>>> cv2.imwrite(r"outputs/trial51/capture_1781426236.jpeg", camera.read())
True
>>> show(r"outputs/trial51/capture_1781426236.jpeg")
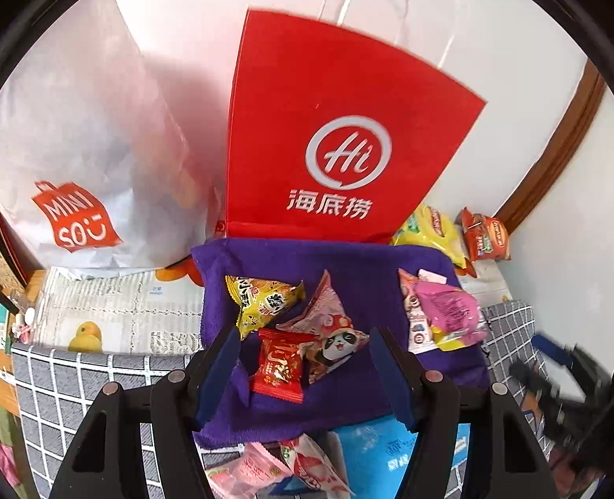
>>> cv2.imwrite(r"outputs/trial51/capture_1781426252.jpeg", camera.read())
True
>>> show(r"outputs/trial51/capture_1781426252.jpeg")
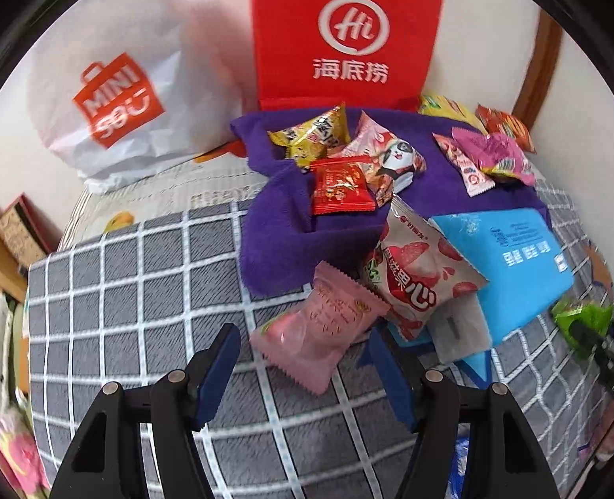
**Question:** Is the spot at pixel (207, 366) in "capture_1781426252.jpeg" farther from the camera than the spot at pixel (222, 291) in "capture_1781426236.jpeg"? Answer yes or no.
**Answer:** no

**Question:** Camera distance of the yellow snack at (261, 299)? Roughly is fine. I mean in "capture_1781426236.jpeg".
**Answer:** 22 cm

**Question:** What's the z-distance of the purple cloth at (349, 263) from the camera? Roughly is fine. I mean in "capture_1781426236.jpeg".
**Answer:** 32 cm

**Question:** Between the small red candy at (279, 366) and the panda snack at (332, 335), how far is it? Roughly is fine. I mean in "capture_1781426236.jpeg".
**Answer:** 6 cm

